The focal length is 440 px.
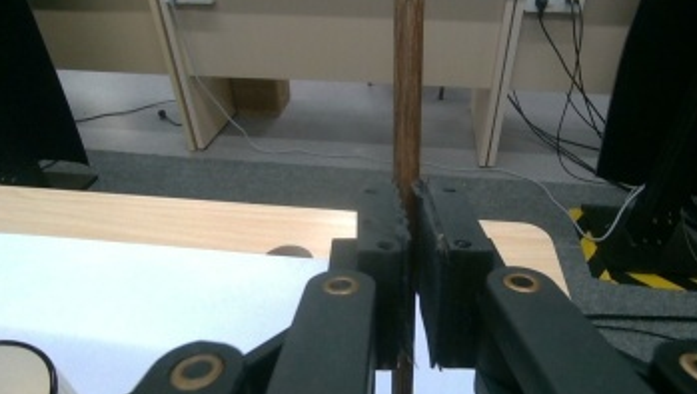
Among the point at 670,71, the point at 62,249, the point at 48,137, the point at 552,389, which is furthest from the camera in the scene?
the point at 48,137

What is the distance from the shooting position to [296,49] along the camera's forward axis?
1.541 m

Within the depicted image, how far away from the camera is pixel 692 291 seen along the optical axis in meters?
1.171

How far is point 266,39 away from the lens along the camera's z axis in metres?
1.534

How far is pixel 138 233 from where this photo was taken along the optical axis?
44.8 cm

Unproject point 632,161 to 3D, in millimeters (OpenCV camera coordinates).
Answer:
(855, -108, 1261)

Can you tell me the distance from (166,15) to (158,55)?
0.576ft

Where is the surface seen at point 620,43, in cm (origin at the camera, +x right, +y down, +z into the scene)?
(86.3, -48.9, 132.2)

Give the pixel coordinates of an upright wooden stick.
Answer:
[408, 67]

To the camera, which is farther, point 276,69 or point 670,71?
point 276,69

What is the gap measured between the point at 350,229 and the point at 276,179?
4.190ft

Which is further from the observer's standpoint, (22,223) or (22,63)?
(22,63)

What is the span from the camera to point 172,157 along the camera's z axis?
6.007ft

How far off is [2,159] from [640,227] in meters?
2.022

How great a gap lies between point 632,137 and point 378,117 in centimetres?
112.2

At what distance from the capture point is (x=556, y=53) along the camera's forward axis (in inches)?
54.05

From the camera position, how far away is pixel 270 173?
1.719 m

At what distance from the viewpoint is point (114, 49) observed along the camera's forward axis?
1.661 meters
